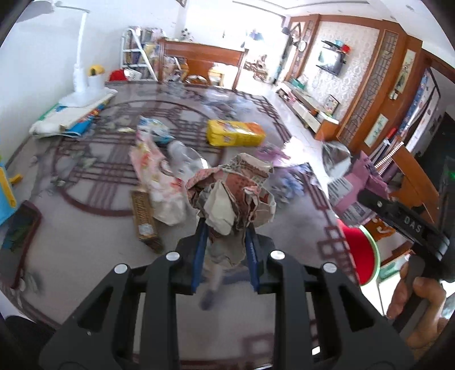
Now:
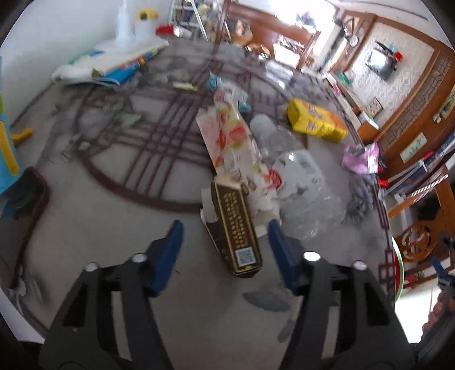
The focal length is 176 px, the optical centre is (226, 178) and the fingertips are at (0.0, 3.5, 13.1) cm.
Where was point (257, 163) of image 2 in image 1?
[158, 175]
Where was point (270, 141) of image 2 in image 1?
[180, 158]
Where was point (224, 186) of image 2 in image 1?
[137, 191]
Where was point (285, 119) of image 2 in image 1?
[205, 138]
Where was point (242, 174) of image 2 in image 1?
[147, 182]
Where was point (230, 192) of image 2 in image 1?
[140, 194]
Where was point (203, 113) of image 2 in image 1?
[134, 149]
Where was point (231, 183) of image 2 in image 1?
[142, 189]
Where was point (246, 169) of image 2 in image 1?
[148, 180]
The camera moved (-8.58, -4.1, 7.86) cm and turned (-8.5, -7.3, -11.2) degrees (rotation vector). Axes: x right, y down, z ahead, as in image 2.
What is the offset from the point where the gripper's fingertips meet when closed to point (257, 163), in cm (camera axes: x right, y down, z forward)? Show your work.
Same point in image 1: (158, 175)
Lens distortion: too large to triangulate
Depth ≈ 14.5 cm
Right of the camera = (x - centre x) * depth / focal length = (257 - 226) * 14.5 / 176 = 2.6 cm
Down from the camera = (y - centre y) * depth / focal length = (163 - 178) * 14.5 / 176 = -1.2 cm
Offset = (right, down, depth) - fingertips = (2.6, -1.2, 14.5) - (0.0, 3.5, 13.1) = (2.6, -4.7, 1.4) cm
Would closing now pinch that exact spot? no
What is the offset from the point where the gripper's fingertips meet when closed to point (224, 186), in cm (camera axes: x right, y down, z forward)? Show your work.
Same point in image 1: (137, 191)
Lens distortion: too large to triangulate
Depth ≈ 14.0 cm
Right of the camera = (x - centre x) * depth / focal length = (224 - 226) * 14.0 / 176 = -0.2 cm
Down from the camera = (y - centre y) * depth / focal length = (186 - 178) * 14.0 / 176 = 0.6 cm
Offset = (right, down, depth) - fingertips = (-0.2, 0.6, 14.0) - (0.0, 3.5, 13.1) = (-0.2, -2.9, 0.9) cm
Would closing now pinch that exact spot? no
